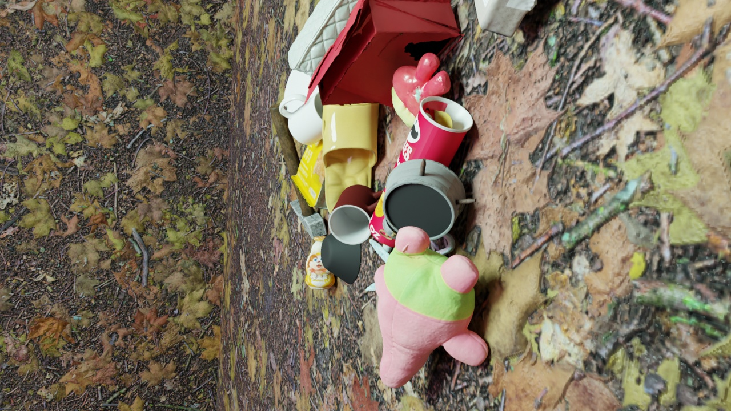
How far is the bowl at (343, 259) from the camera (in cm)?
103.1
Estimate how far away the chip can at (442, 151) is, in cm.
71.9
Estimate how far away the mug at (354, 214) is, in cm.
86.8
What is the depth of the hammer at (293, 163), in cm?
119.8
